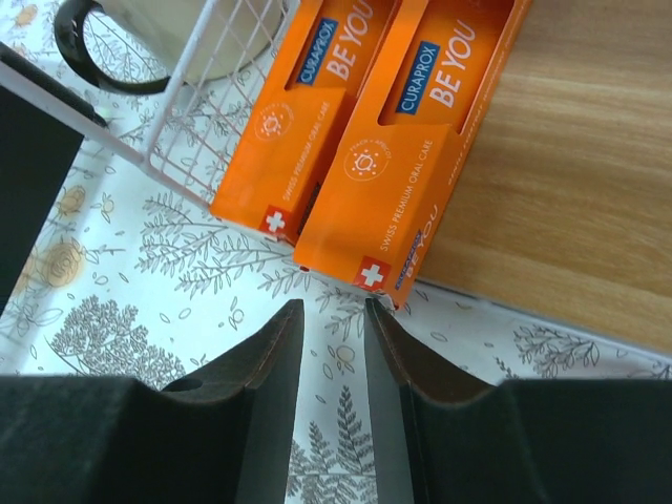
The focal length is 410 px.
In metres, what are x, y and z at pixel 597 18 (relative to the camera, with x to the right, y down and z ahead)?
(0.107, -0.098, 0.167)

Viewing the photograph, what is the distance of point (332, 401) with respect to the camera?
0.578 ft

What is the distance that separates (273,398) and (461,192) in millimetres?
119

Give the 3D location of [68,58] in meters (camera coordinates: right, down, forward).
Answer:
(-0.113, -0.084, 0.172)

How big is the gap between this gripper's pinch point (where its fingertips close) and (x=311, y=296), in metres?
0.042

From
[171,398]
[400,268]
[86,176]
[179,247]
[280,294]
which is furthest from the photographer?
[86,176]

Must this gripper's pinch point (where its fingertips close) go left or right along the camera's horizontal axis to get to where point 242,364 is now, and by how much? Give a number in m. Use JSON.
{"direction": "left", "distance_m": 0.018}

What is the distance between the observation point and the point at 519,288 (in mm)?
153

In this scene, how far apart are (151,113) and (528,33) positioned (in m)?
0.206

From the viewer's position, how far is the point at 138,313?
216 mm

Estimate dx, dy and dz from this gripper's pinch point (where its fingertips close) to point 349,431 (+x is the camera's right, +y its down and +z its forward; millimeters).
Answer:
(7, 53, 22)

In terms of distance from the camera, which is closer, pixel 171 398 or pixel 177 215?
pixel 171 398

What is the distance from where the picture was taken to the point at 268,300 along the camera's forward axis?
0.641ft

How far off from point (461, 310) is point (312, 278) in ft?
0.221

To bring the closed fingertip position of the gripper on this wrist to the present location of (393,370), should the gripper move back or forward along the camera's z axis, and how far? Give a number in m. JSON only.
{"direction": "back", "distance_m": 0.066}

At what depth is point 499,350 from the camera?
0.531 ft

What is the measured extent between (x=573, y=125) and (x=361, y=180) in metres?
0.090

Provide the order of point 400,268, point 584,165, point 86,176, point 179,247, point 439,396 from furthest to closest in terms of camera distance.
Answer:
point 86,176
point 179,247
point 584,165
point 400,268
point 439,396

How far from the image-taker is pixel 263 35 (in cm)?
21.9

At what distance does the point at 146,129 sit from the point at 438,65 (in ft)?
0.581

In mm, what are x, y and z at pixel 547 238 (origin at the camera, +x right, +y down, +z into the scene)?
(79, -7, 154)

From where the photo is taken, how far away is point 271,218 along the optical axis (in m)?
0.150

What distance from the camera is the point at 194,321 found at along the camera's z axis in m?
0.204

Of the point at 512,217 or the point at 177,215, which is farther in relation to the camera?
the point at 177,215

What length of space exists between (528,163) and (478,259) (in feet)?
0.143

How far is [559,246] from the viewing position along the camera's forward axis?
5.98 inches

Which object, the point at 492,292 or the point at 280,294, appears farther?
the point at 280,294
